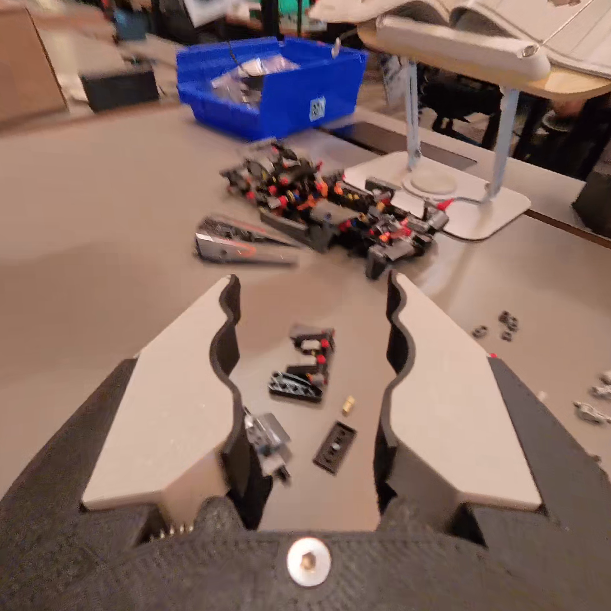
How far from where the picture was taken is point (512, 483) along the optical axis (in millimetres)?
62

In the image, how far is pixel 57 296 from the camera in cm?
33.0

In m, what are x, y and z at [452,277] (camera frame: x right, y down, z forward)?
(0.150, -0.028, 0.367)

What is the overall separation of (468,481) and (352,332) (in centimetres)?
24.6

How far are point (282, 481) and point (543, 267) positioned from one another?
0.347 m

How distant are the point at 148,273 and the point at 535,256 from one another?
411mm

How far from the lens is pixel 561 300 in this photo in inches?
13.55

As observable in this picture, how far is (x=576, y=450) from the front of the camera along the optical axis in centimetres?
6.8

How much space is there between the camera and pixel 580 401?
26.1 cm

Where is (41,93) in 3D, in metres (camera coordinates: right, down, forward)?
(-0.442, -0.355, 0.627)

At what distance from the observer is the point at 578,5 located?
30.6 cm

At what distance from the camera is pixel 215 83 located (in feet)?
2.182

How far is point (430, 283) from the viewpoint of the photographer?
0.359 m

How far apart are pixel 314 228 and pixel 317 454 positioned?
0.233 meters

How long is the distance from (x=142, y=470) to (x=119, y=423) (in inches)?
0.54

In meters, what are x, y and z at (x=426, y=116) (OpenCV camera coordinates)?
(0.933, -1.442, 2.786)

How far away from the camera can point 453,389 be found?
0.266ft
